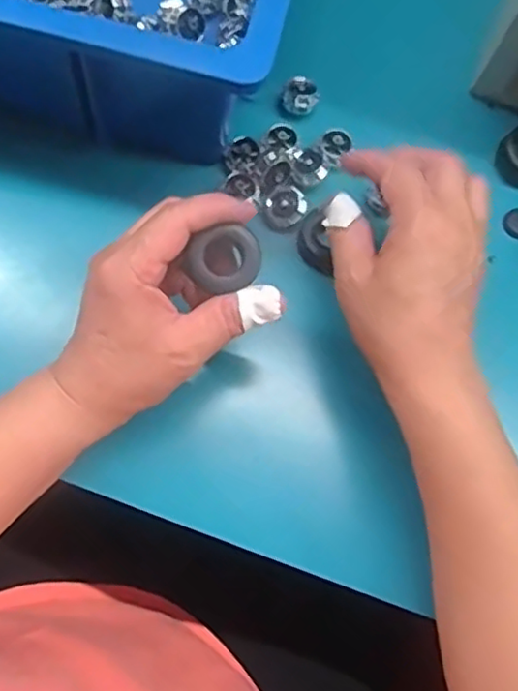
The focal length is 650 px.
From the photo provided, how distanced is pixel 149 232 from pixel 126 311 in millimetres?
40

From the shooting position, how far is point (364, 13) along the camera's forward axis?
0.579m

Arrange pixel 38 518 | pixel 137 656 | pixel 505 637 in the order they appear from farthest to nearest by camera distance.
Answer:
pixel 38 518, pixel 137 656, pixel 505 637

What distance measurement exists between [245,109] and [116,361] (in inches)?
8.78

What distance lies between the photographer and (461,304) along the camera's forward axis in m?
0.344

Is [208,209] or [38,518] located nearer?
[208,209]

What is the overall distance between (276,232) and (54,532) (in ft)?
1.070

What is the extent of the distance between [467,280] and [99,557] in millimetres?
388

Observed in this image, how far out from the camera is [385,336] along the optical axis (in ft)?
1.122

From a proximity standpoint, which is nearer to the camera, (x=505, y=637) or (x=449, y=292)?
(x=505, y=637)

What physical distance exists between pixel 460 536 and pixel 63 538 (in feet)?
1.168

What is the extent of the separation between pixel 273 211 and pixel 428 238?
116 mm

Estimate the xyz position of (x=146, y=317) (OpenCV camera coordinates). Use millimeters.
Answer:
(-56, -13, 317)

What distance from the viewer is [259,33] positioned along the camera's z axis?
0.340m

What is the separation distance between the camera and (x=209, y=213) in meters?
0.329

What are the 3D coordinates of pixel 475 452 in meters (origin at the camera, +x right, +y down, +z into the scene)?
(0.105, 0.053, 0.328)

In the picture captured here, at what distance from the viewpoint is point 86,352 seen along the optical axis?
0.326 m

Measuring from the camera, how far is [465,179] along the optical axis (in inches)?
14.70

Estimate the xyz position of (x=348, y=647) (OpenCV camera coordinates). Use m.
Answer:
(0.070, 0.242, 0.520)

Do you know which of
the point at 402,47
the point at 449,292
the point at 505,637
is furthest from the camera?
the point at 402,47

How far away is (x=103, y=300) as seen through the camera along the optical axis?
1.039ft

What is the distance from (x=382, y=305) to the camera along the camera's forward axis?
342 millimetres

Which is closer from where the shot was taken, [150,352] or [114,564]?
[150,352]
